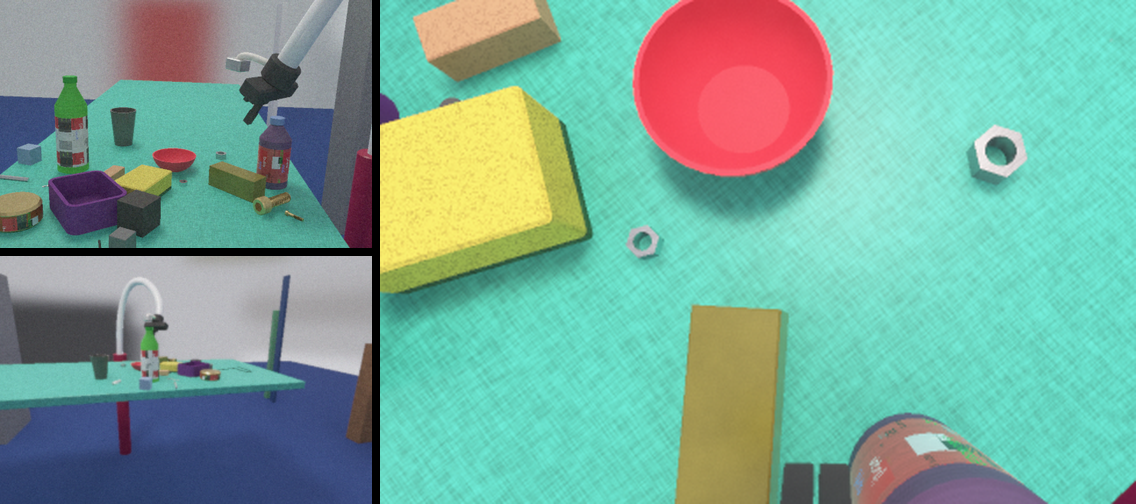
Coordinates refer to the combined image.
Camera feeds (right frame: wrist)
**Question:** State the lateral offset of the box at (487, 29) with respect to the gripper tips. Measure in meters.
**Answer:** Left: 0.182 meters

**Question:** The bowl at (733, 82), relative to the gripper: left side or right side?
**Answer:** Left

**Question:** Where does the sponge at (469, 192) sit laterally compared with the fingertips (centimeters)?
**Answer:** Left: 16.7 centimeters

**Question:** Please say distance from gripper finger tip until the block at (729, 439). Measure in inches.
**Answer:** Around 3.9 inches

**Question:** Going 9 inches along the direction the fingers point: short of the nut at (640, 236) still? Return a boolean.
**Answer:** False

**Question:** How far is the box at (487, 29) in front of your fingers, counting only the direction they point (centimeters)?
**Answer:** Around 19.9 centimeters

